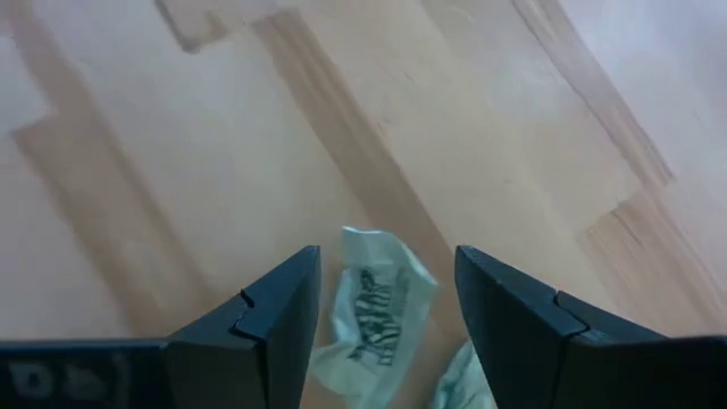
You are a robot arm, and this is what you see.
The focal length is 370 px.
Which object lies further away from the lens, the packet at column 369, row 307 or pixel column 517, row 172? pixel column 517, row 172
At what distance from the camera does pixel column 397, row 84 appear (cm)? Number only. 13.7
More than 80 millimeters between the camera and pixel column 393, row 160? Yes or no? yes
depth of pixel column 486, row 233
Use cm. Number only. 13.2
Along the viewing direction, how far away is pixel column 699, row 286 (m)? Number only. 0.143
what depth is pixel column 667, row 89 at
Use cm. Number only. 15.7
